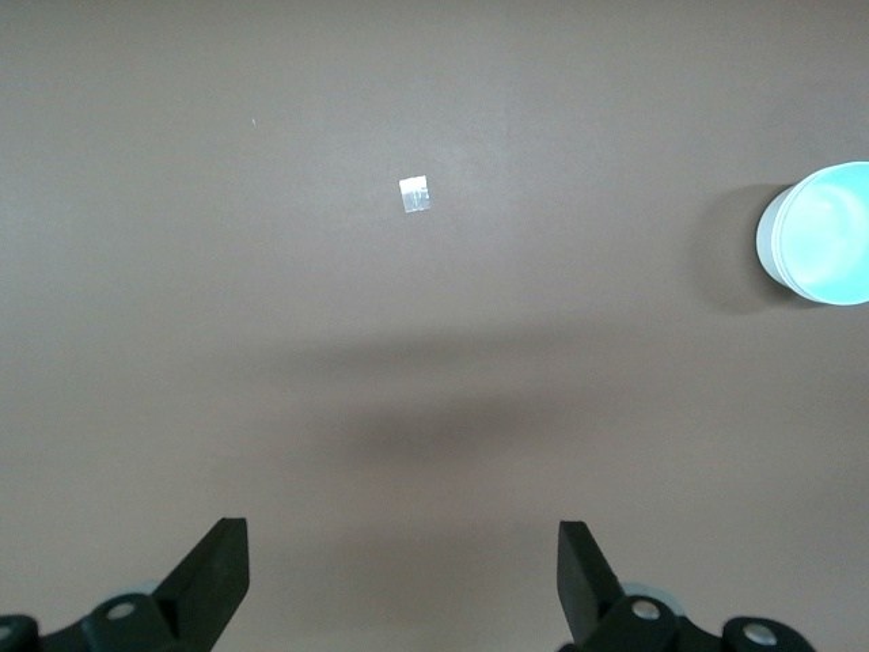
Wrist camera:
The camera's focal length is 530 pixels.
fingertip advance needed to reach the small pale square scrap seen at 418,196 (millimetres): 334
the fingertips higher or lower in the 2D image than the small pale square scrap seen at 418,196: lower
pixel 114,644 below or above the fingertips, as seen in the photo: below
